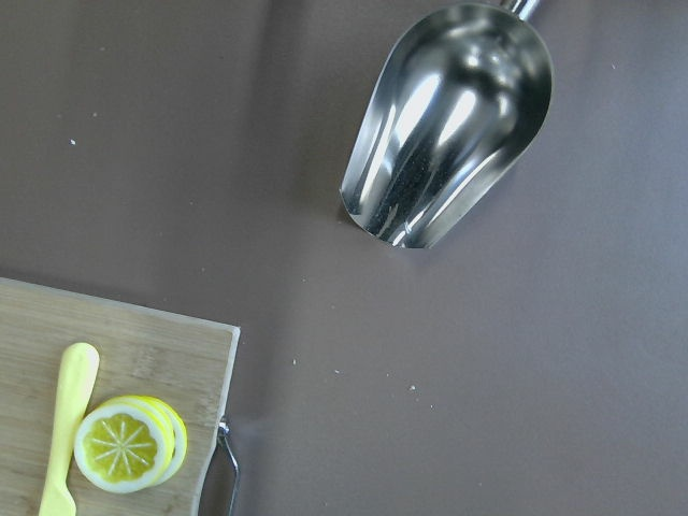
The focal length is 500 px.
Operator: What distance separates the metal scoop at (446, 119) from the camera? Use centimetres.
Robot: I'd say 30 centimetres.
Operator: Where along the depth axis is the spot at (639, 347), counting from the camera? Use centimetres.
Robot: The camera is 33 centimetres from the spot at (639, 347).
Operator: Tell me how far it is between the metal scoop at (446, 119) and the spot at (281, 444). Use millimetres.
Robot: About 237 millimetres apart.
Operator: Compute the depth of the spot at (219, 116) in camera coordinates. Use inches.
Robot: About 13 inches from the camera.
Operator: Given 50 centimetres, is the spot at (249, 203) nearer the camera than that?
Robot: yes
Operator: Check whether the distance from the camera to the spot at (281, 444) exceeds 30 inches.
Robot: no
